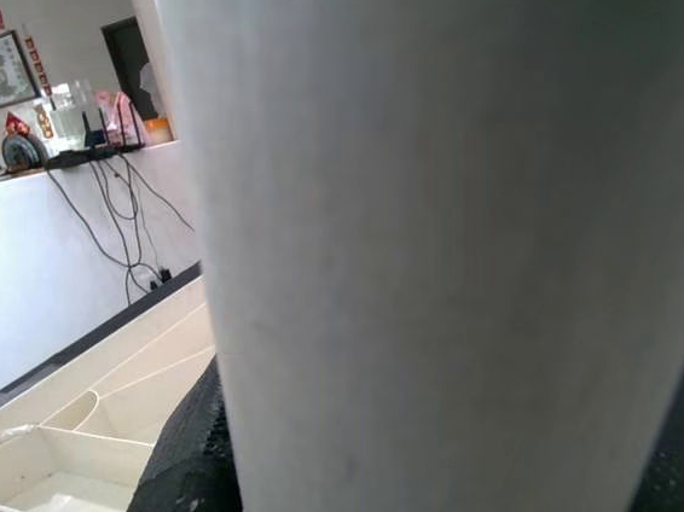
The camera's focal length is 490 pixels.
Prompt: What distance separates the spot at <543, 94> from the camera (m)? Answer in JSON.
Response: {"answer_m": 0.040}

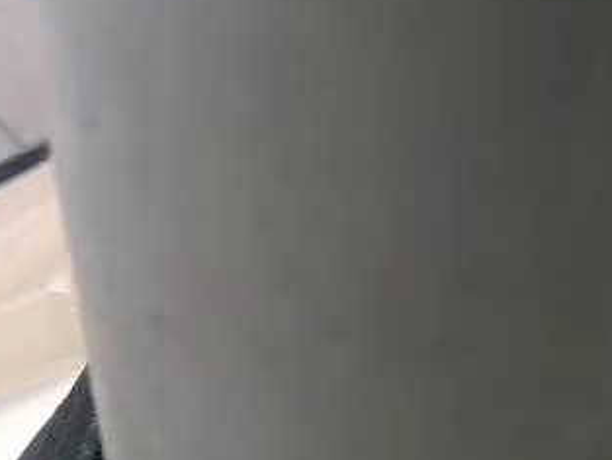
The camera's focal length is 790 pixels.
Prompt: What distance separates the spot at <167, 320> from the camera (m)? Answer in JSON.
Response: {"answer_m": 0.054}

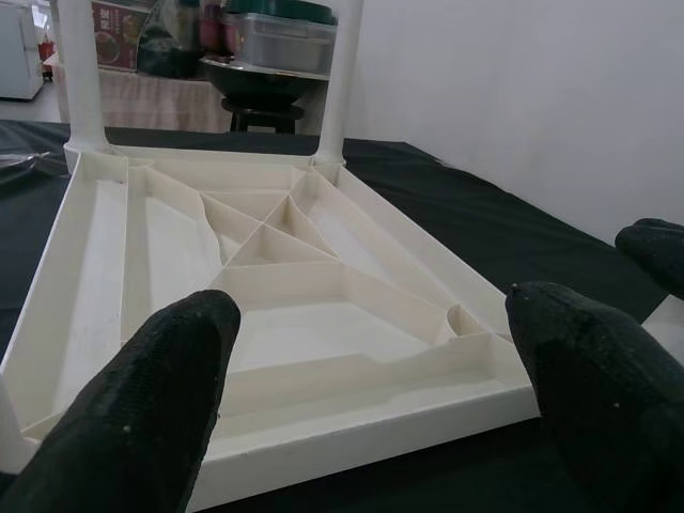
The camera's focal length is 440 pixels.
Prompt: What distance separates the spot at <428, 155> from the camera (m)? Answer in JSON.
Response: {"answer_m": 0.936}

